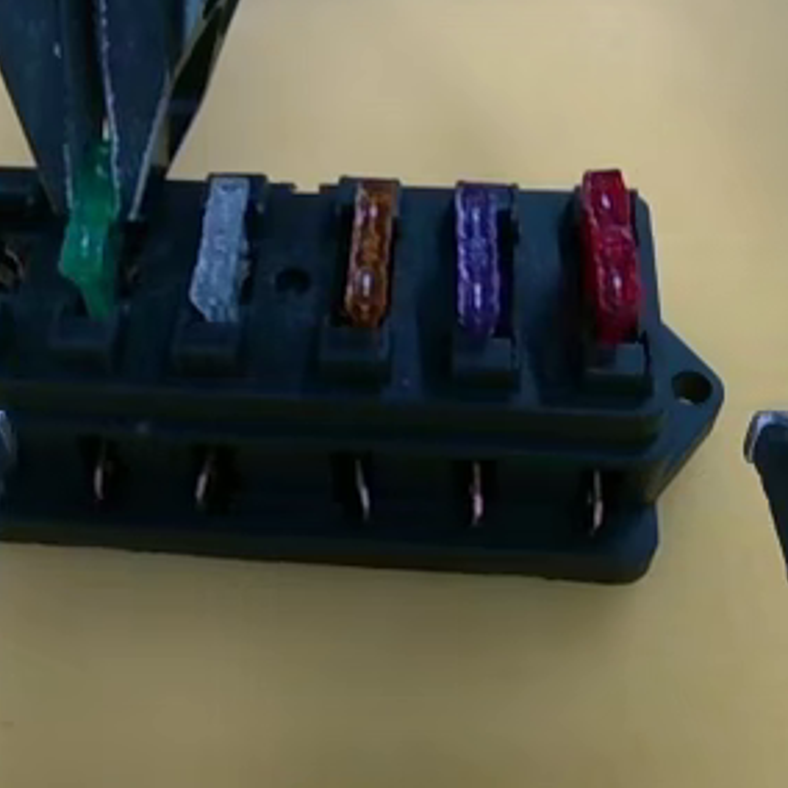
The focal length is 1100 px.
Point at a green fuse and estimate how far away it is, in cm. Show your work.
Location: (92, 234)
Edges: (88, 159), (88, 309)
Size in pixels = 309 − 159 = 150 px
Real size ≈ 1.8 cm
Distance = focal length × real size ÷ size in pixels = 1100 × 1.8 ÷ 150 = 13.2 cm
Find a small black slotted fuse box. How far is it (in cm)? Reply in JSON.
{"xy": [356, 373], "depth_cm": 12.7}
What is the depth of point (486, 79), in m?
0.20
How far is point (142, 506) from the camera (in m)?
0.14
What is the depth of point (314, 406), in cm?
12.8
